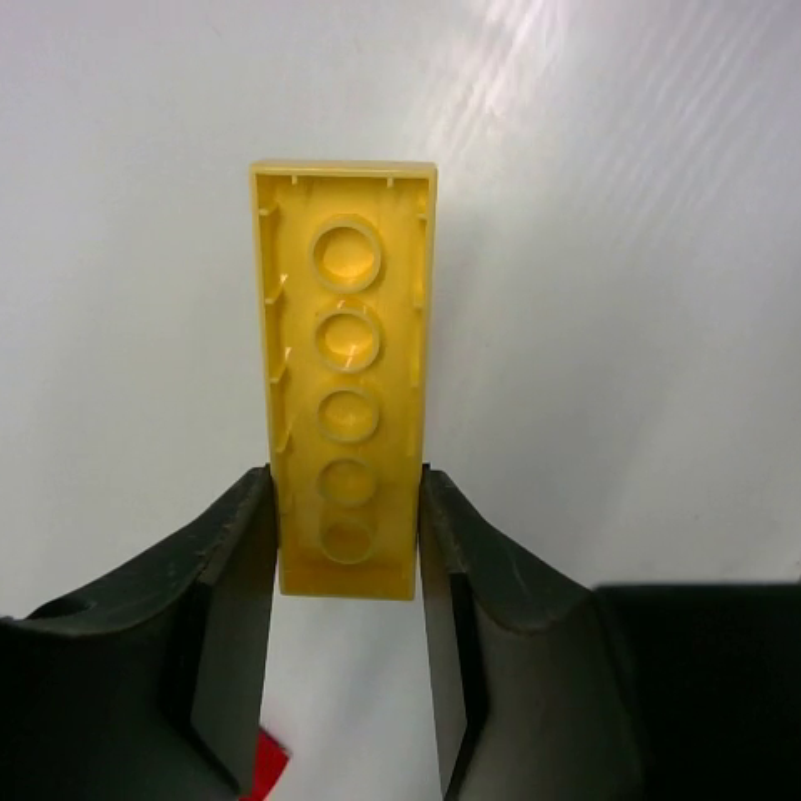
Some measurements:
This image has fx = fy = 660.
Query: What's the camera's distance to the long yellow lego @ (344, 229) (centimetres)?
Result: ~11.9cm
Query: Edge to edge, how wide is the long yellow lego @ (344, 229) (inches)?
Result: ~1.2in
